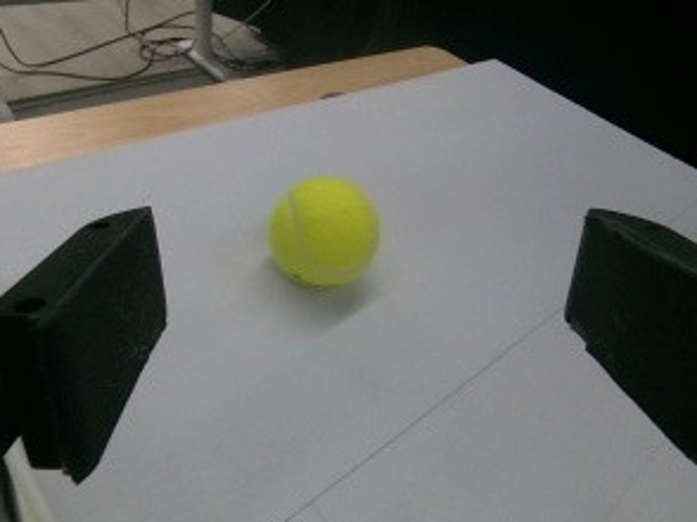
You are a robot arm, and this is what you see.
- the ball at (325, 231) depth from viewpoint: 0.283 metres
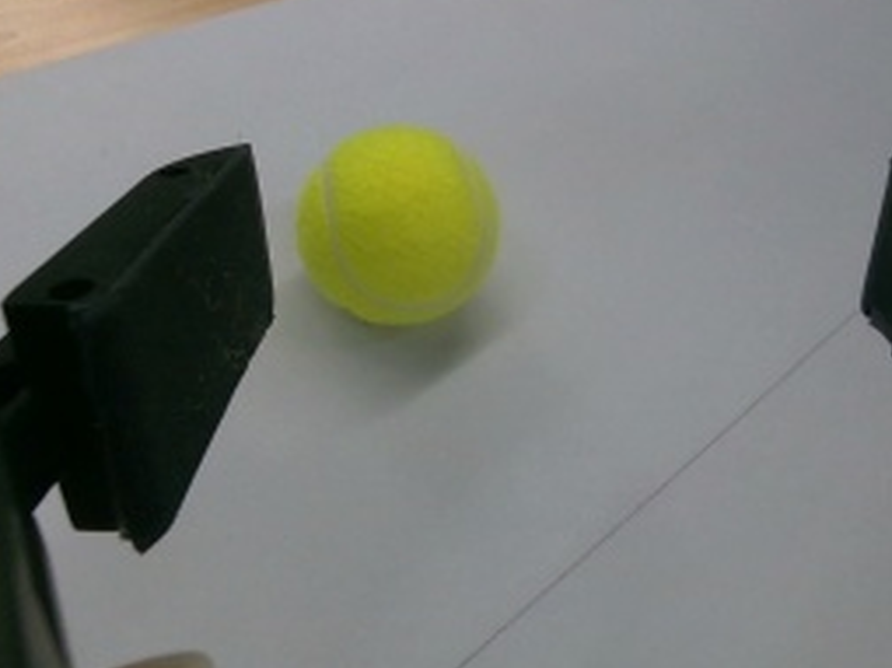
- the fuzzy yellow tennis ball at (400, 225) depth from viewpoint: 0.226 metres
